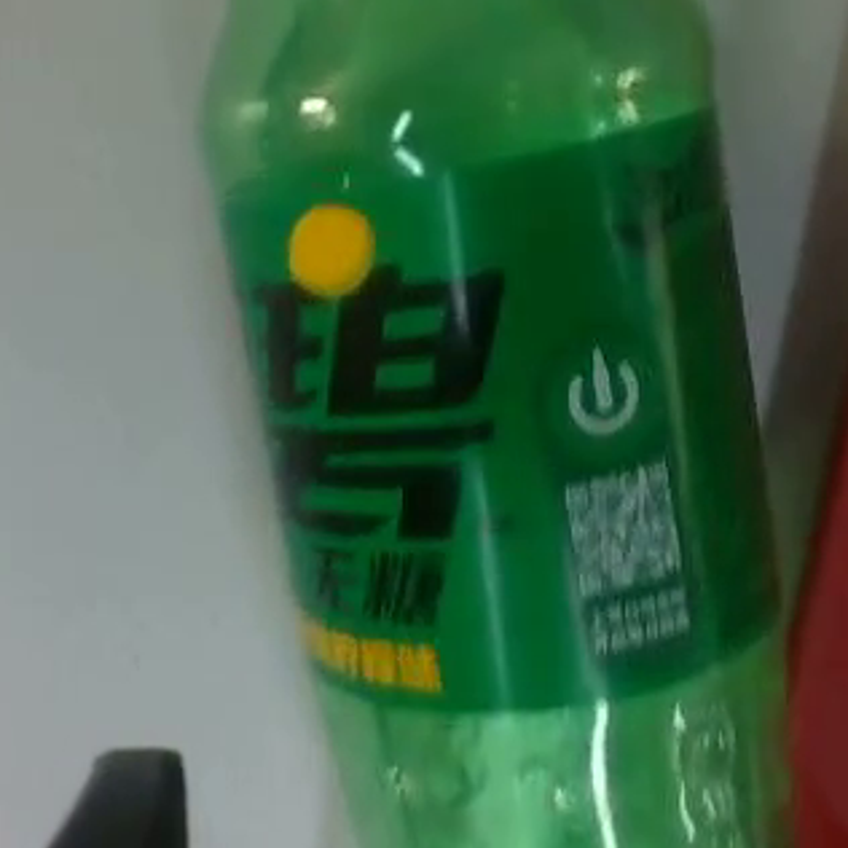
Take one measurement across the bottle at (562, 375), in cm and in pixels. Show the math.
Actual span ≈ 5.6 cm
Edges: (265, 413), (745, 353)
Span in the image = √((745 - 265)² + (413 - 353)²) = 484 px
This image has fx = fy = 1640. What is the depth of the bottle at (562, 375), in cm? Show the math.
Distance = focal length × actual span / span in the image = 1640 × 5.6 / 484 = 19.0 cm
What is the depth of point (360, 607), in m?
0.193
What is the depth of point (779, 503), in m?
0.238
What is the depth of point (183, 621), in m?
0.240
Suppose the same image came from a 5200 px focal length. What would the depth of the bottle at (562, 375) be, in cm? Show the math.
Distance = focal length × actual span / span in the image = 5200 × 5.6 / 484 = 60.2 cm
